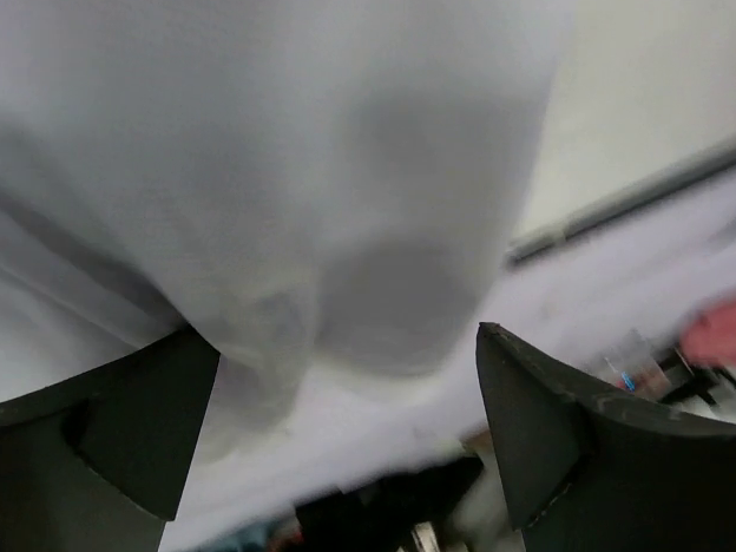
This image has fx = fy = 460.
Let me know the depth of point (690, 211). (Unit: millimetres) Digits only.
220

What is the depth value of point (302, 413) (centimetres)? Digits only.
24.9

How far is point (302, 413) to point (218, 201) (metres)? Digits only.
0.171

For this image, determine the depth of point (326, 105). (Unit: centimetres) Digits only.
9.6

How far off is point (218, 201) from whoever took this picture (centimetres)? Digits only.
10.4

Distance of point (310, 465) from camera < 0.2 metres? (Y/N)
N

